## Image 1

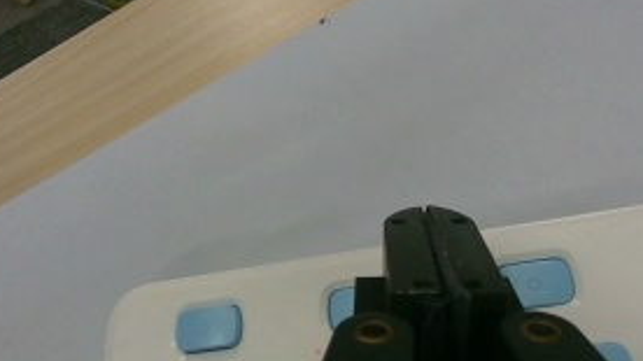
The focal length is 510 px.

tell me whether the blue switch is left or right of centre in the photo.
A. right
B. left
B
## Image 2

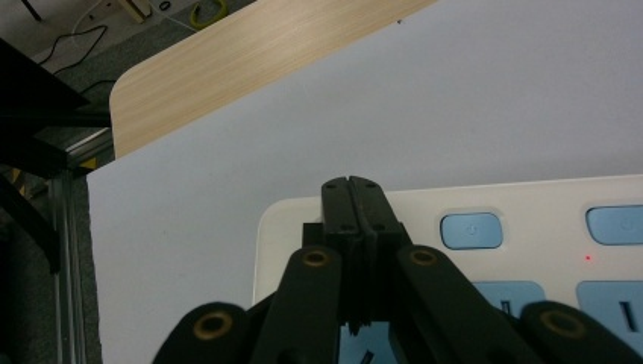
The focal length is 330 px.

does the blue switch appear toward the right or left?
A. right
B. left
A
